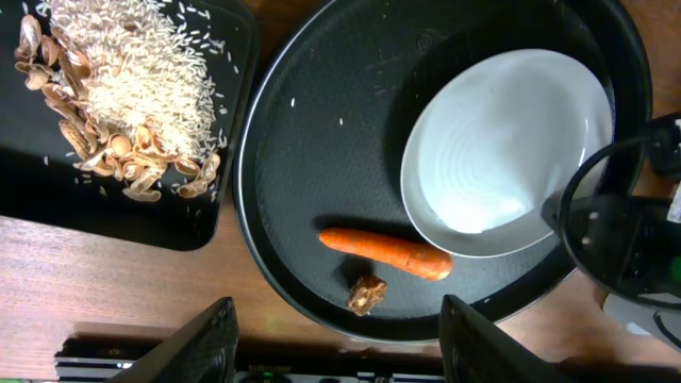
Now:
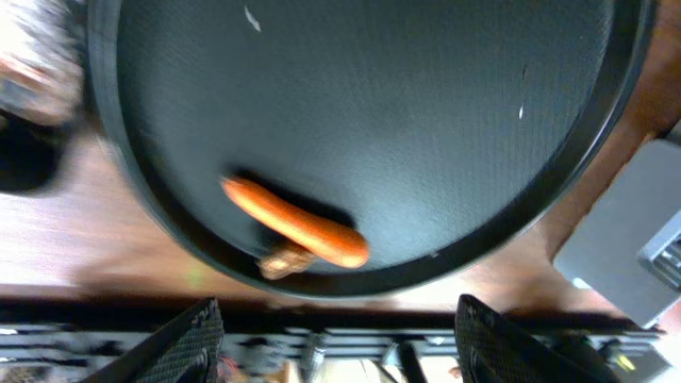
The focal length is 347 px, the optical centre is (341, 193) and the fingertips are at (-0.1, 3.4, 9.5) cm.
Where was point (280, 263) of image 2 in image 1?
[360, 300]
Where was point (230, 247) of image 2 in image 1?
[312, 294]
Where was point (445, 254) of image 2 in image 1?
[496, 299]
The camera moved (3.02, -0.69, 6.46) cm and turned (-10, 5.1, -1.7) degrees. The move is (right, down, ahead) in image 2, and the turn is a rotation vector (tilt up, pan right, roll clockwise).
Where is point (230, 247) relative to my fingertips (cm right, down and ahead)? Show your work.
In image 1: (312, 294)
Lens distortion: small
Corrected for the turn = (312, 294) rotated by (10, -5.1, 1.7) degrees = (280, 230)
Parallax in x = 280 − 230 = 50 px
Pixels from centre = 280 − 341 = -61 px
Depth = (focal length × move right − pixels from centre × move ahead) / parallax = (347 × 3.02 − (-61) × 6.46) / 50 = (1047.94 − (-394.06)) / 50 = 1442 / 50 = 28.8 cm
Right of the camera = (x − centre x) × depth / focal length = (230 − 341) × 28.8 / 347 = -9.2 cm
Down from the camera = (y − centre y) × depth / focal length = (247 − 193) × 28.8 / 347 = 4.5 cm
From the fingertips = (right, down, depth) − fingertips = (-9.2, 4.5, 28.8) − (-0.1, 3.4, 9.5) = (-9.1, 1.1, 19.3) cm
Between the fingers? no
